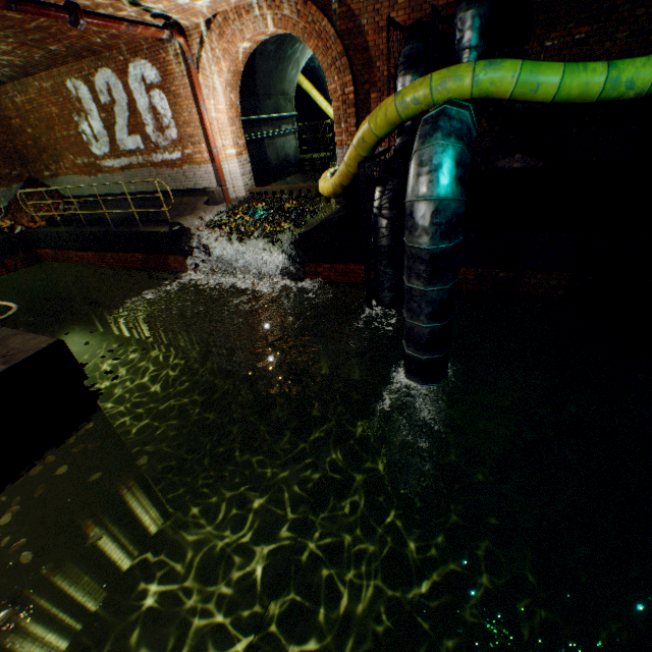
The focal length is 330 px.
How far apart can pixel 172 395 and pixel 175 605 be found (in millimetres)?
6222

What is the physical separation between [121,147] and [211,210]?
4602 mm

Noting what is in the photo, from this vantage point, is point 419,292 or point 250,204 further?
point 250,204

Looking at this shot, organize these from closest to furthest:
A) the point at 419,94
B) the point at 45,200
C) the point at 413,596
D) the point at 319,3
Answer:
1. the point at 419,94
2. the point at 413,596
3. the point at 319,3
4. the point at 45,200

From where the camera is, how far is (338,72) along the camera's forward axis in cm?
736

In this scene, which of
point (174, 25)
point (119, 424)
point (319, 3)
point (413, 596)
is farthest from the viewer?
point (119, 424)

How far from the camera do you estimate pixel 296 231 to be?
7.67 meters

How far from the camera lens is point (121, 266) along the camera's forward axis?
35.4 feet

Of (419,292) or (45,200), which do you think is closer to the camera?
(419,292)

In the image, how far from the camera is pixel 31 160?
13.1m

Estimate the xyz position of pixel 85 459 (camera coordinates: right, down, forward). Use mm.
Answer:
(-3664, 2037, 4957)

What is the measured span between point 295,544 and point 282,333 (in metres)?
5.32

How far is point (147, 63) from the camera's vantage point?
9.09 metres

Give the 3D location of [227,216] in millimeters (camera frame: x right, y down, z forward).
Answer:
(-2905, -3236, 9633)

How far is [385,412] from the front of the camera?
871cm

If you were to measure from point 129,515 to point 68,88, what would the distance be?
1299 cm

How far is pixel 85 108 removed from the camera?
1073cm

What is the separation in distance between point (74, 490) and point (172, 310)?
22.8 ft

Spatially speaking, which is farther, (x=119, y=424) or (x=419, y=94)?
(x=119, y=424)

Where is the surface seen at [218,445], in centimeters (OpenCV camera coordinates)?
(-295, 328, 895)

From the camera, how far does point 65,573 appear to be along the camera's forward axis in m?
4.89

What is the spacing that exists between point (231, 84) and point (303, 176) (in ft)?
16.2

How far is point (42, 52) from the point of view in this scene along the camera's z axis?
925 centimetres
